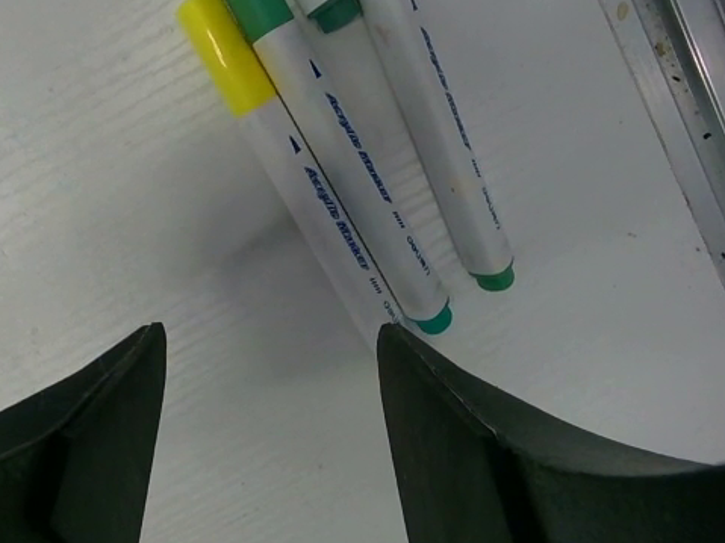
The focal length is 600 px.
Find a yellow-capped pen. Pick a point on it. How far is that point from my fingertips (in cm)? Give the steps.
Where the fingertips would meet: pixel (269, 311), depth ≈ 14.9 cm
Yellow-capped pen: pixel (241, 79), depth ≈ 14.7 cm
Forward = object depth - fingertip depth = 14.7 - 14.9 = -0.2 cm
Right of the fingertips ≈ -0.7 cm
Down from the fingertips ≈ -5.7 cm
Straight-line distance = √(forward² + right² + down²) = √((-0.2)² + (-0.7)² + (-5.7)²) = 5.7 cm
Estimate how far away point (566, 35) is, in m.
0.151
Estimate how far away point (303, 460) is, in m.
0.190
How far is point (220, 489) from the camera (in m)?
0.194
